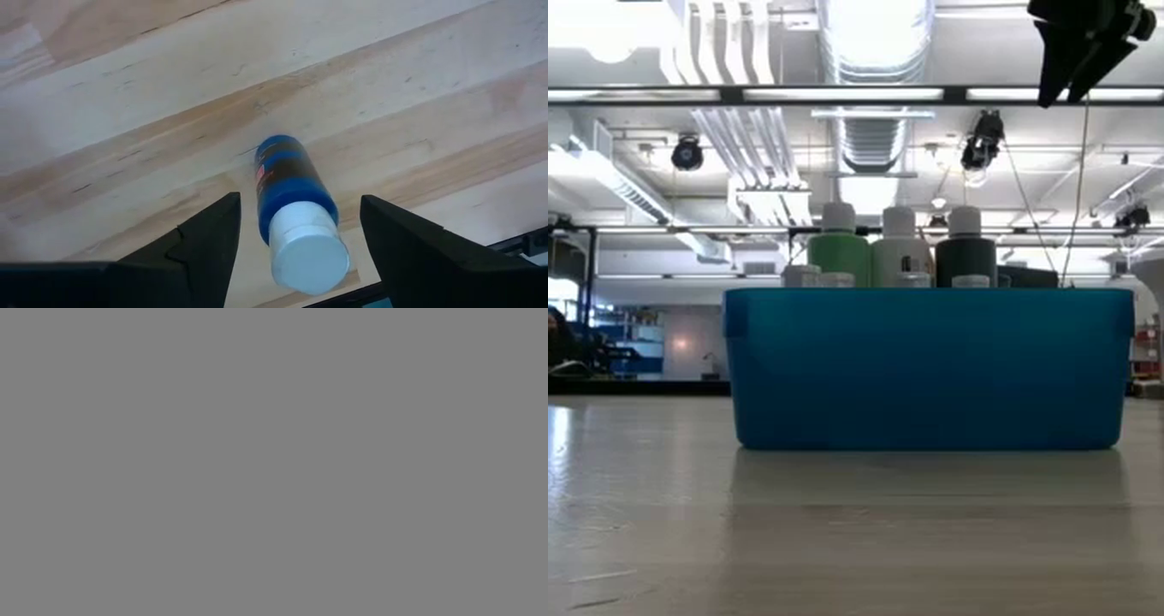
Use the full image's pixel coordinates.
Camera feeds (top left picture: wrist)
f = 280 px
What's the approach distance from the fingertips to the blue paint bottle at <292, 184>?
0.9 centimeters
With a tolerance of 2 centimeters, is the gripper pointed at the blue paint bottle at <292, 184>?
A) Yes B) No
A
